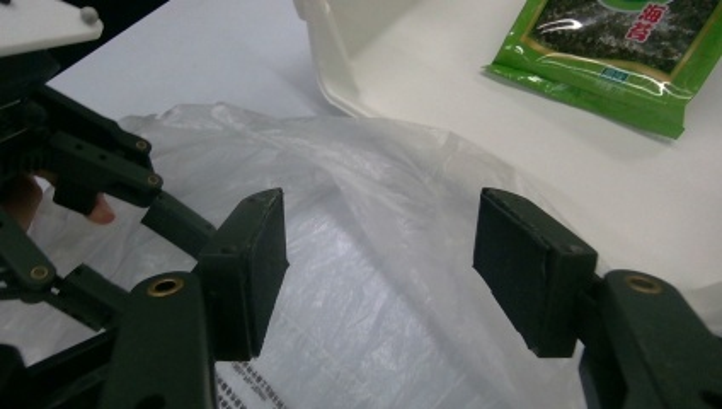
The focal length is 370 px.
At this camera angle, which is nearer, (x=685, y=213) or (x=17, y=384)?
(x=17, y=384)

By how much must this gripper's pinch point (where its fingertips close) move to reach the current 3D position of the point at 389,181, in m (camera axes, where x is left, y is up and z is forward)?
(-0.008, 0.020, 0.108)

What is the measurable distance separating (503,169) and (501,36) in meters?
0.115

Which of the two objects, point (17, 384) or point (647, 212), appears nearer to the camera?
point (17, 384)

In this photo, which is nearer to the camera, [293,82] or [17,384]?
[17,384]

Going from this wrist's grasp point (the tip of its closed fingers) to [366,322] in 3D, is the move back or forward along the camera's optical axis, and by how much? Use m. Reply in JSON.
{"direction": "forward", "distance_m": 0.077}

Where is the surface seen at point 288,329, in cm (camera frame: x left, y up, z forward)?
(3.8, -6.7, 19.7)

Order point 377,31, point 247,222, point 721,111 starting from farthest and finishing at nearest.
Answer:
point 377,31 > point 721,111 > point 247,222

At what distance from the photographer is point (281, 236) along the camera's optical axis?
0.327 feet

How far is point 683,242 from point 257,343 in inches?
7.88

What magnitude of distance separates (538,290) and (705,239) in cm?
15.8

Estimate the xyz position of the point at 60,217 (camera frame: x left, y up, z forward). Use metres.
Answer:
(0.200, -0.009, 0.245)

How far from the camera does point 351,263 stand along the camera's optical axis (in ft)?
0.681

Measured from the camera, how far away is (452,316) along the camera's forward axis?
0.181 metres

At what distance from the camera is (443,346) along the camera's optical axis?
0.175 meters

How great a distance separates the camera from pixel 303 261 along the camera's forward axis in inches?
8.48

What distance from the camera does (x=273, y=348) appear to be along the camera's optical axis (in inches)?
7.63

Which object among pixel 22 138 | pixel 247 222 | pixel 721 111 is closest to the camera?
pixel 247 222

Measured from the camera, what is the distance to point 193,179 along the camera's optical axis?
0.780ft

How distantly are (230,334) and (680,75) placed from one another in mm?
240

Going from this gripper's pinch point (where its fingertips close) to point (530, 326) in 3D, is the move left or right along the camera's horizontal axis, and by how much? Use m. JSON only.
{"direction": "right", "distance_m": 0.028}

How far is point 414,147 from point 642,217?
12.3 cm

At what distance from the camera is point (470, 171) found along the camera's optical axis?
0.217 m

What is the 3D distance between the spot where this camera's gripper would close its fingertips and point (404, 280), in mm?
91

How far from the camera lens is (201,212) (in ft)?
0.763

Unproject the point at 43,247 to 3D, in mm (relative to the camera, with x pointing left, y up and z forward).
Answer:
(206, -29, 239)

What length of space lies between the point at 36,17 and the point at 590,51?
0.884ft
